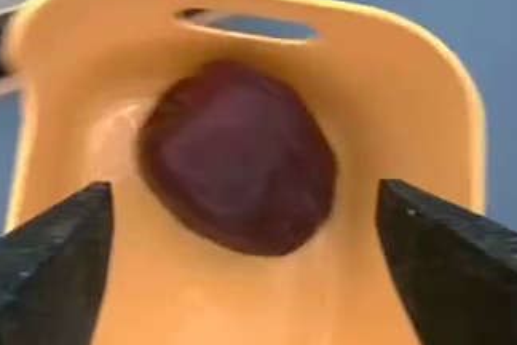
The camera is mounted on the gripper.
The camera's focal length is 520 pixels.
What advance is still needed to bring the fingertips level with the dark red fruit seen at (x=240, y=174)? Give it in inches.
2.4 inches
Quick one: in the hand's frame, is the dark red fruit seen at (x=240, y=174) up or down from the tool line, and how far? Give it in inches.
0.9 inches down
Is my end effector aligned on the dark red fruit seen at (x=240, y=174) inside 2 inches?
Yes
